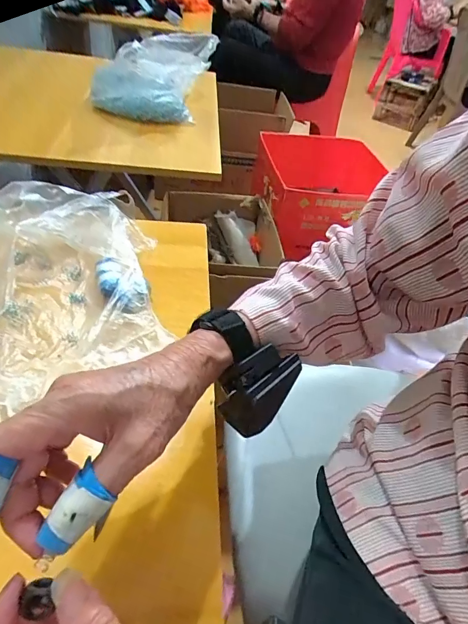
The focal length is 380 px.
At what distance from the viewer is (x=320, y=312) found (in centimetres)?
30.4

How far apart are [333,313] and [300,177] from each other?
1.221 meters

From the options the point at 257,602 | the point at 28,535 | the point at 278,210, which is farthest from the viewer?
the point at 278,210

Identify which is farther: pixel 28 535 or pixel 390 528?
pixel 390 528

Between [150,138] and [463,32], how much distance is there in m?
2.209

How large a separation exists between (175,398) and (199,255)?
12.95 inches

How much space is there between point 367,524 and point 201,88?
0.965 m

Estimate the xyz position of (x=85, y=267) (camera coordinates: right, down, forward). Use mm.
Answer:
(-182, -55, 460)

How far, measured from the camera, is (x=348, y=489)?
1.044 ft

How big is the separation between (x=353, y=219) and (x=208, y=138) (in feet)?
1.522

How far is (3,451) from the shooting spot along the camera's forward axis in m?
0.173

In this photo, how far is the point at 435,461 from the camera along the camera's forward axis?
10.87 inches

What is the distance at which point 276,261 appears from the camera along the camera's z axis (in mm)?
1104

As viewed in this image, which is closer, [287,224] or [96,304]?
[96,304]

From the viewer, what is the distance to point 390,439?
1.032ft

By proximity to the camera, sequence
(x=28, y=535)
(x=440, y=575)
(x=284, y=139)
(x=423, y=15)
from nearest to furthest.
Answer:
(x=28, y=535)
(x=440, y=575)
(x=284, y=139)
(x=423, y=15)

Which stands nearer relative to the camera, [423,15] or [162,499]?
[162,499]

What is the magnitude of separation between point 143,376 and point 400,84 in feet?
9.203

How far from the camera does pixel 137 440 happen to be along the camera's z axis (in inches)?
7.71

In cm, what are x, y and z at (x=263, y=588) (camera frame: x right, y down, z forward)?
(2.9, 27.5, 37.5)

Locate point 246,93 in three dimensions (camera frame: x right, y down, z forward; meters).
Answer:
(0.047, -0.807, 1.389)

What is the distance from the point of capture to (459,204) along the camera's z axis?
20.7cm

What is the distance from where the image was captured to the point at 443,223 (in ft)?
0.733
